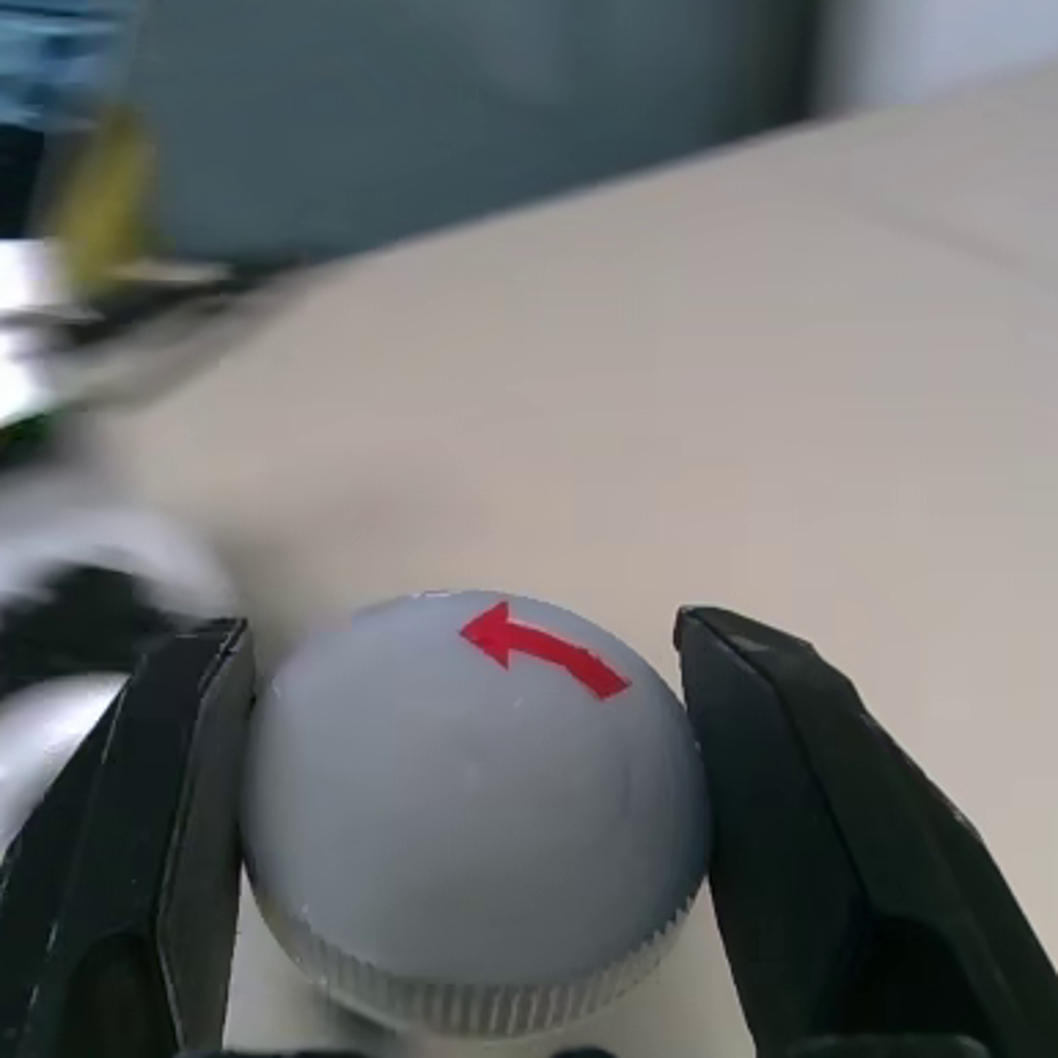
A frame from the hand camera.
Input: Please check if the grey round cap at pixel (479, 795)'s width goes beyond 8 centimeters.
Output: No.
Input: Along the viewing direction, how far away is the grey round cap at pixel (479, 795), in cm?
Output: 10.2 centimeters.
